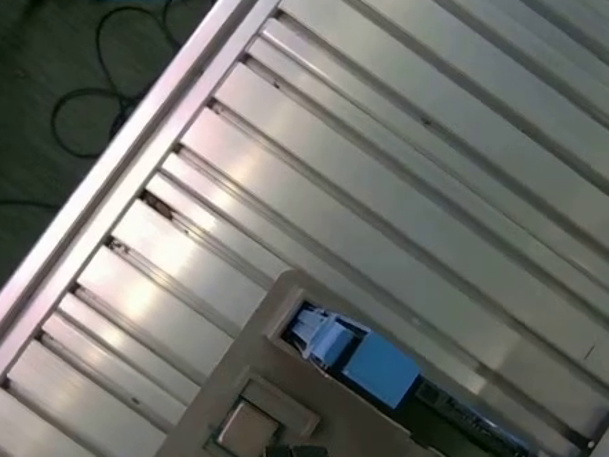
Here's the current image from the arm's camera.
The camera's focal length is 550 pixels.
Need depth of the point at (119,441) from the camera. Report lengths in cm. 35.5cm
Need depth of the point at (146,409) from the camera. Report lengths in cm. 36.1cm
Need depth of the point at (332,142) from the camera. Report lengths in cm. 39.3cm
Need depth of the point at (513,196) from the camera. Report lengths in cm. 40.5cm
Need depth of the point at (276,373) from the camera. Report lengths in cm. 36.2cm
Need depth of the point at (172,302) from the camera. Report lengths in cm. 36.9cm
